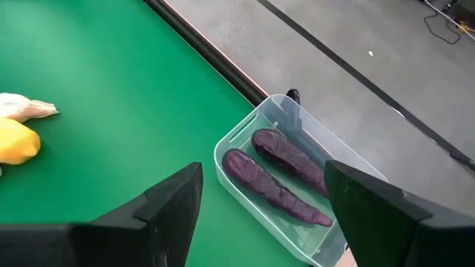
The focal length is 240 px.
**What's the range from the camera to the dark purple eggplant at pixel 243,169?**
~31.3cm

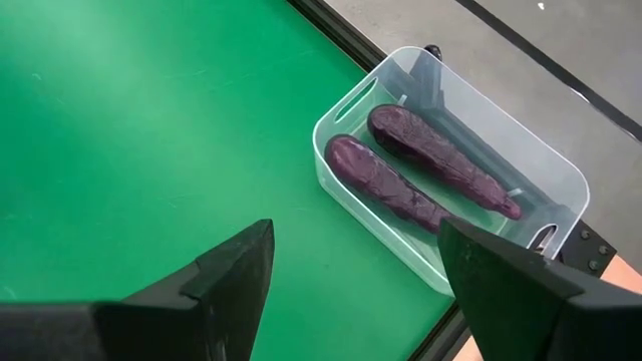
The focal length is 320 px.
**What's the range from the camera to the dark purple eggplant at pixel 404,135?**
~29.9cm

